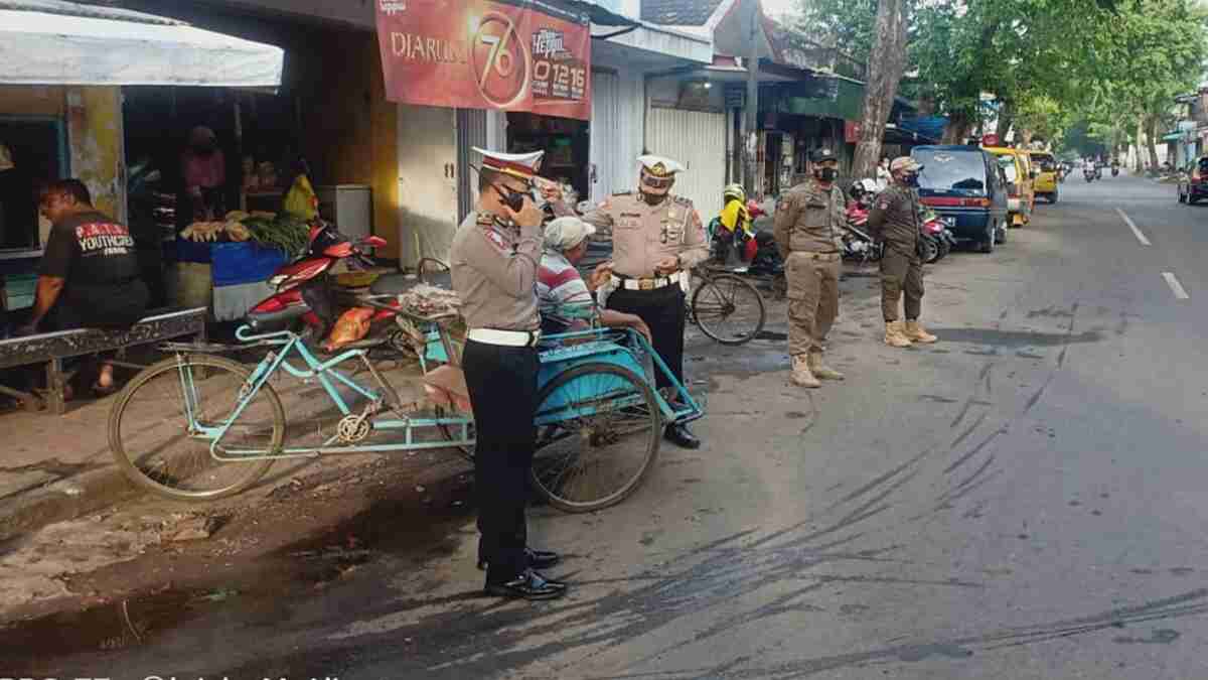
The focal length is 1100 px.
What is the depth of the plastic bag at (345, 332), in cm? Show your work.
Endpoints: (322, 346), (373, 308)
Actual size: about 36.8 cm
Apparent size = sqrt((373 - 322)^2 + (346 - 308)^2) = 64 px
Distance = focal length * actual size / apparent size = 1100 * 36.8 / 64 = 632.5 cm
